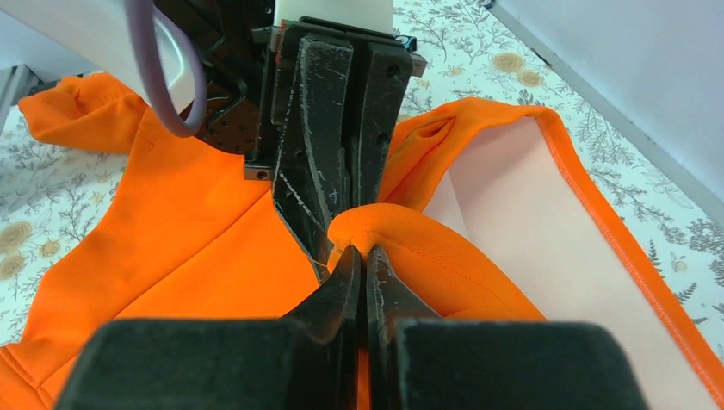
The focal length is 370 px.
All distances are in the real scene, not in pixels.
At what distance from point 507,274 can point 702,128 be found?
0.771 feet

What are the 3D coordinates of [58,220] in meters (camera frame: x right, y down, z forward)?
(-0.332, 0.018, 0.407)

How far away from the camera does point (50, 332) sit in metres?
0.32

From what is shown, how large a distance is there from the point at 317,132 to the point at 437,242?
73 millimetres

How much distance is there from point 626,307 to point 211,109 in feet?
1.14

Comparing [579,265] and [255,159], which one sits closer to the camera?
[255,159]

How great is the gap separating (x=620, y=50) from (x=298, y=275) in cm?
41.1

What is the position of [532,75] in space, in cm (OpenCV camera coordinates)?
(20.7, -15.7, 44.9)

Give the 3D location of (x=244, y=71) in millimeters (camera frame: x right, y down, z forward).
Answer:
(-79, -90, 252)

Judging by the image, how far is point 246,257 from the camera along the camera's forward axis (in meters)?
0.35

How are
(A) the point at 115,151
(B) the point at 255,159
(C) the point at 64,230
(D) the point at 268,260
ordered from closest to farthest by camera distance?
(B) the point at 255,159 < (D) the point at 268,260 < (C) the point at 64,230 < (A) the point at 115,151

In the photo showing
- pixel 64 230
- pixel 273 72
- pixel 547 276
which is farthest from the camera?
pixel 64 230

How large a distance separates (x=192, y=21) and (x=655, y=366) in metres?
0.39

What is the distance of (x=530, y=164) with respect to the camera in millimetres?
371

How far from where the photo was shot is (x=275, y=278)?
0.33 metres

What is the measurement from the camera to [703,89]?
328 mm

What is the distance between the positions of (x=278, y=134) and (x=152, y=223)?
0.24 metres

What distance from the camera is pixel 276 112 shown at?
0.18m

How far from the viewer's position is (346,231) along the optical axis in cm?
15.0

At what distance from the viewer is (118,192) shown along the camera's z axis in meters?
0.40

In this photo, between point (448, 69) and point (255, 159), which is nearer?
point (255, 159)

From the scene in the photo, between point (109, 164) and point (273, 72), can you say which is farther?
point (109, 164)

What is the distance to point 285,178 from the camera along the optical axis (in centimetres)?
20.1
